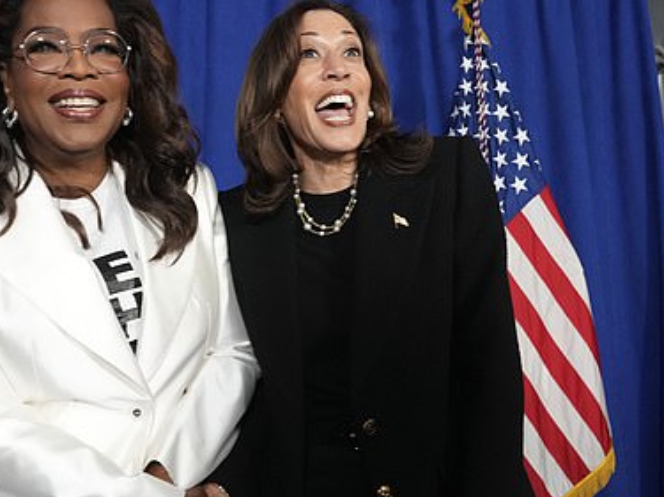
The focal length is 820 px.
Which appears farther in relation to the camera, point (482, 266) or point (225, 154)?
point (225, 154)

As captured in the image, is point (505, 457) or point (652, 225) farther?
point (652, 225)

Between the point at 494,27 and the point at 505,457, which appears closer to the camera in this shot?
the point at 505,457

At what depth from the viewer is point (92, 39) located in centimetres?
133

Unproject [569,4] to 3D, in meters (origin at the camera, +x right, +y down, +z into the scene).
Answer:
(1.01, -1.04, 3.65)

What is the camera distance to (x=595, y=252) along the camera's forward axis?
11.4ft

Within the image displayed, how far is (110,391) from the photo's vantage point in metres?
1.16

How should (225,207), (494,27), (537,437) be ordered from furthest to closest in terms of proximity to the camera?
(494,27) → (537,437) → (225,207)

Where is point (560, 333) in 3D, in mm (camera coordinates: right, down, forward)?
(832, 313, 3053)

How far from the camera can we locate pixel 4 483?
1.07 meters

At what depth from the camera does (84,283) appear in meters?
1.18

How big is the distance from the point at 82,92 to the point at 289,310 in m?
0.48

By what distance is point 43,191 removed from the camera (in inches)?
49.3

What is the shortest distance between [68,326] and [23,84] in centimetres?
42

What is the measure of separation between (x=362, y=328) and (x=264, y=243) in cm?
24

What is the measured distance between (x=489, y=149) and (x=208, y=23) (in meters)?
1.19

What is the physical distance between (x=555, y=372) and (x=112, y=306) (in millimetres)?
2154

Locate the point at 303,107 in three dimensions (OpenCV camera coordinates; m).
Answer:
(-0.05, -0.26, 1.55)

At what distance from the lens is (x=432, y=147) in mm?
1491

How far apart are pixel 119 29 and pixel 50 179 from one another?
303 millimetres

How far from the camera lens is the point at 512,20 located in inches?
142

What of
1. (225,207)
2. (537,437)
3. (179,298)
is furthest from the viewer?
(537,437)

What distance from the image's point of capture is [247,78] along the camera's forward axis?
1.68 m
